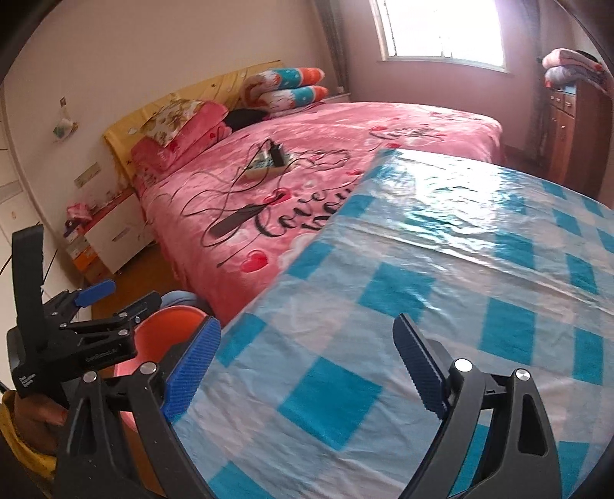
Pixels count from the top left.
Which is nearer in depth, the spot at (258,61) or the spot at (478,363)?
the spot at (478,363)

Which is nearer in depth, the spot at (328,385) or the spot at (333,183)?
the spot at (328,385)

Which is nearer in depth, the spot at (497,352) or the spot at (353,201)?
the spot at (497,352)

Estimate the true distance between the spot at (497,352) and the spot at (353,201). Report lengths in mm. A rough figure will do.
262 mm

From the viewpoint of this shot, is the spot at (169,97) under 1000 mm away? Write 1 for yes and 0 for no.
0

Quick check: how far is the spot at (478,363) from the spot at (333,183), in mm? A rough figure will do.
532 mm

